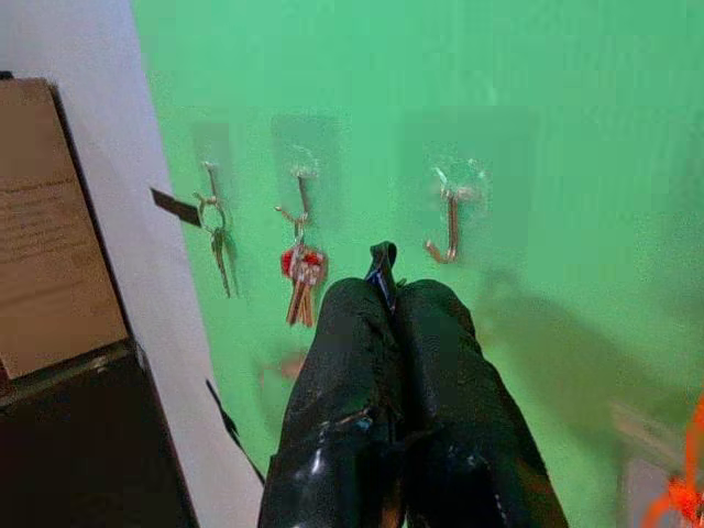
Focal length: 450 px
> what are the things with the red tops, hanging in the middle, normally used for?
Opening locks
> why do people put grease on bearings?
To cut friction and wear between the moving parts.
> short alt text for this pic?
Gripper facing wall hooks with keys
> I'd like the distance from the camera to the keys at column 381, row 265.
The camera sees the keys at column 381, row 265 at a depth of 4.1 inches.
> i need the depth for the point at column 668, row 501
The point at column 668, row 501 is at a depth of 5.0 inches.
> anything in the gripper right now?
Yes, it looks to have a small black loop, like a strap, between its fingertips.
